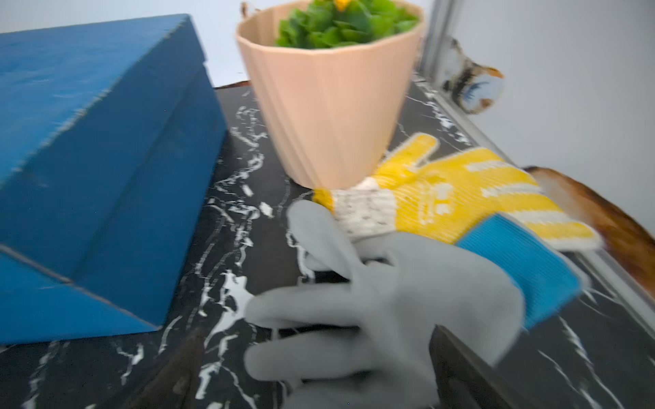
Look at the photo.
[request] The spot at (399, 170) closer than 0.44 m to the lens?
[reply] yes
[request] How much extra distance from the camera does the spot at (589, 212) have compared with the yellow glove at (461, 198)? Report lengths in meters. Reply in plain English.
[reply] Estimated 0.031 m.
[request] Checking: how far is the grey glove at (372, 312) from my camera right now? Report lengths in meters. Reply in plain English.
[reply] That's 0.127 m.
